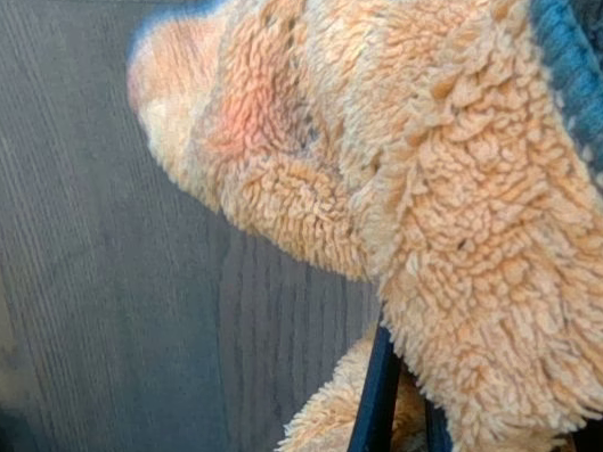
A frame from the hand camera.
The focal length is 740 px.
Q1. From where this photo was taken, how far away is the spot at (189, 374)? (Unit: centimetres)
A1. 47.6 centimetres from the camera.

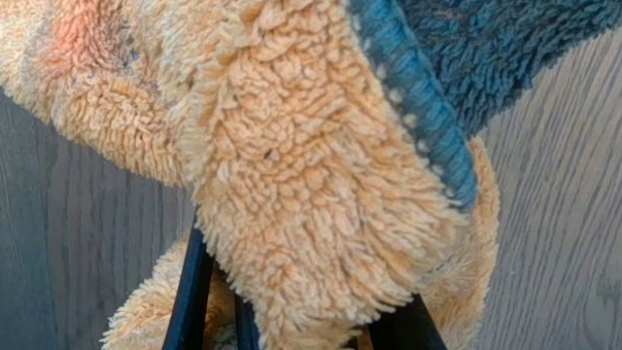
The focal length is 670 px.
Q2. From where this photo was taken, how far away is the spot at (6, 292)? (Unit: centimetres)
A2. 44.6 centimetres from the camera.

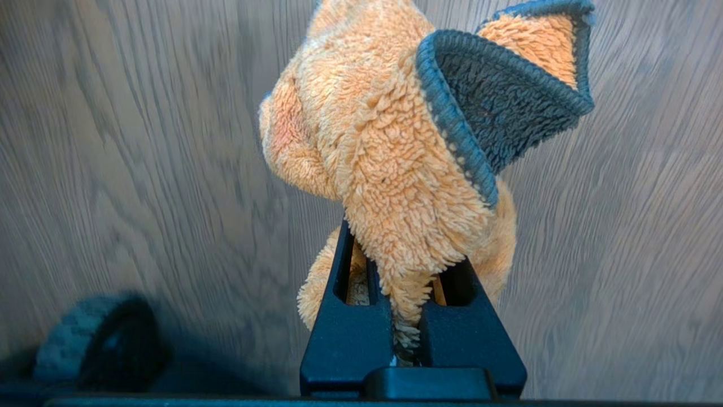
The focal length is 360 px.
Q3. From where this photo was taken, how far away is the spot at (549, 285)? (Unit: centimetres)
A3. 45.6 centimetres from the camera.

